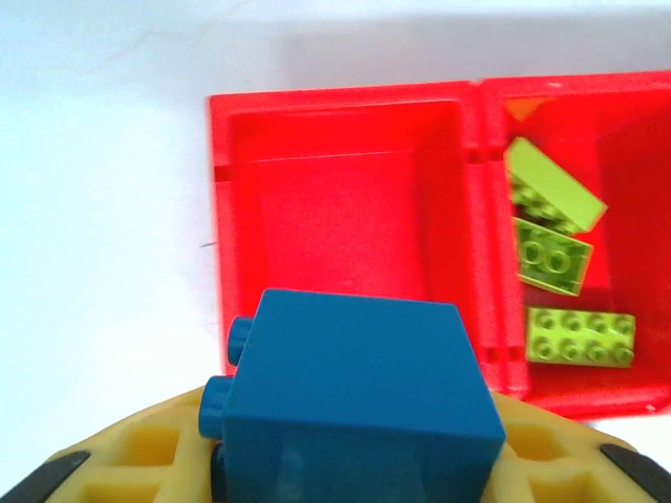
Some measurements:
(1) From where this photo was taken, how far away is the surface at (x=89, y=314) in inches?
Solution: about 9.7 in
(2) From where this photo was taken, how far away is the surface at (x=563, y=378) in inches?
Solution: about 9.2 in
(3) From where this photo was taken, how far away is the surface at (x=584, y=444) in inches?
Solution: about 2.5 in
(4) From where this photo was taken, how far away is the surface at (x=533, y=127) in inches?
Solution: about 9.0 in
